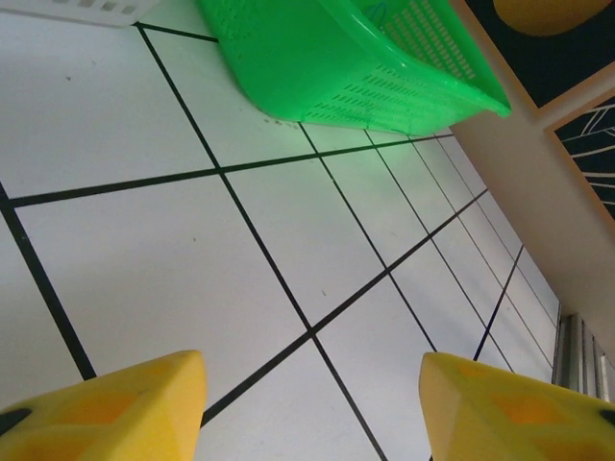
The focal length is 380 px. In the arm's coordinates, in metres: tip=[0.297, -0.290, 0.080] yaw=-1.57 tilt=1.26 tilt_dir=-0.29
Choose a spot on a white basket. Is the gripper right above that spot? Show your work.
White basket: pixel (110, 13)
Going straight down, the gripper lands at: (179, 421)
Gap right in the image ≈ -0.087 m
Gap up in the image ≈ 0.166 m
Image right, in the arm's axes = (cos(yaw), sin(yaw)) = (cos(-1.57), sin(-1.57)) = (0.001, -1.000)
Image up, in the arm's axes = (-sin(yaw), cos(yaw)) = (1.000, 0.001)
Move = gap right × image right + gap up × image up = -0.087 × (0.001, -1.000) + 0.166 × (1.000, 0.001) = (0.166, 0.087) m
Target = tip + move = (0.297, -0.290) + (0.166, 0.087) = (0.463, -0.203) m
Distance to move = √(0.166² + 0.087²) = 0.187 m
Lined up (within 0.02 m)? 0.187 ≥ 0.02, so no
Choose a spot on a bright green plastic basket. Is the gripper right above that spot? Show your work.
Bright green plastic basket: pixel (394, 64)
Going straight down, the gripper lands at: (179, 421)
Gap right in the image ≈ 0.033 m
Gap up in the image ≈ 0.157 m
Image right, in the arm's axes = (cos(yaw), sin(yaw)) = (cos(-1.57), sin(-1.57)) = (0.001, -1.000)
Image up, in the arm's axes = (-sin(yaw), cos(yaw)) = (1.000, 0.001)
Move = gap right × image right + gap up × image up = 0.033 × (0.001, -1.000) + 0.157 × (1.000, 0.001) = (0.157, -0.033) m
Target = tip + move = (0.297, -0.290) + (0.157, -0.033) = (0.454, -0.323) m
Distance to move = √(0.157² + (-0.033)²) = 0.160 m
Lined up (within 0.02 m)? 0.160 ≥ 0.02, so no
